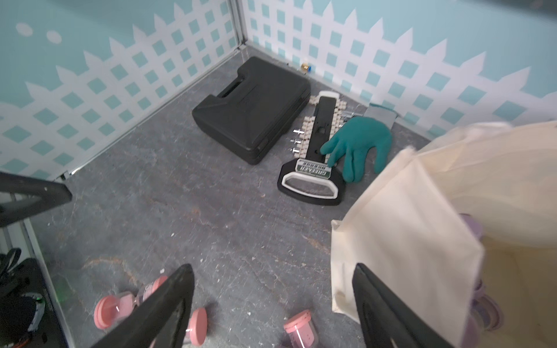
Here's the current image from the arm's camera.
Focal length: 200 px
To reach the pink cap near <300, 319>, does the canvas bag near <484, 172> need to go left or right, judging by the image?
=> Left
What horizontal direction, left or right, takes the black case near <244, 117> to the canvas bag near <484, 172> in this picture?
=> Right
If the gripper picked up the canvas bag near <484, 172>, would it bring it closer to the camera or farther from the camera to place it at the pink cap near <300, 319>?
=> Farther
Looking at the pink cap near <300, 319>, would the black case near <244, 117> have to come closer to the camera or go farther from it to end up there?
=> Closer
